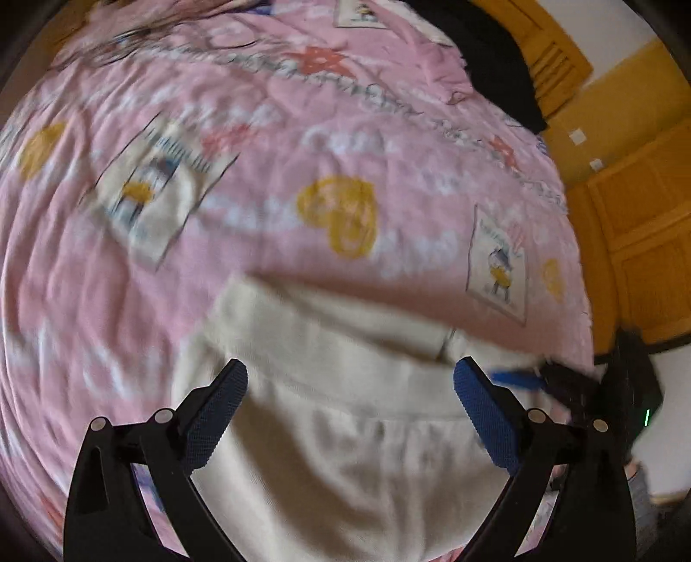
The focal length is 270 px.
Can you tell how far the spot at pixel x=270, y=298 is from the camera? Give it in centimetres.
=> 23.2
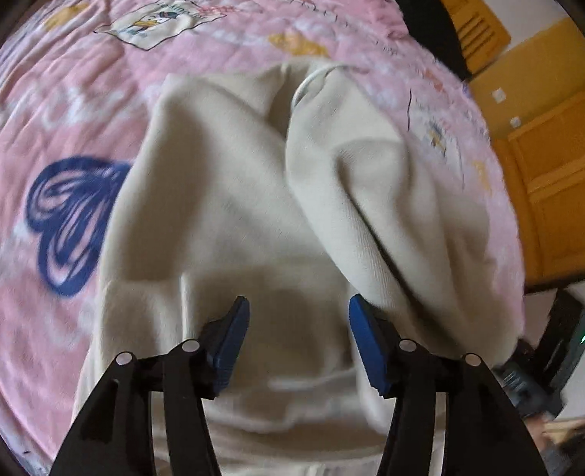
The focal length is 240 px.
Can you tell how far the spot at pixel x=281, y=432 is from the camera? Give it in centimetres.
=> 12.5
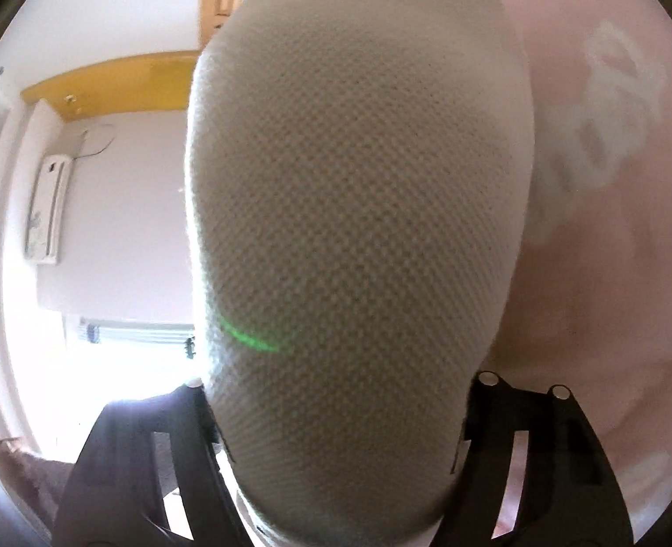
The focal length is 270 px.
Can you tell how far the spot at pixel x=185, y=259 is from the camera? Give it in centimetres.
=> 160.0
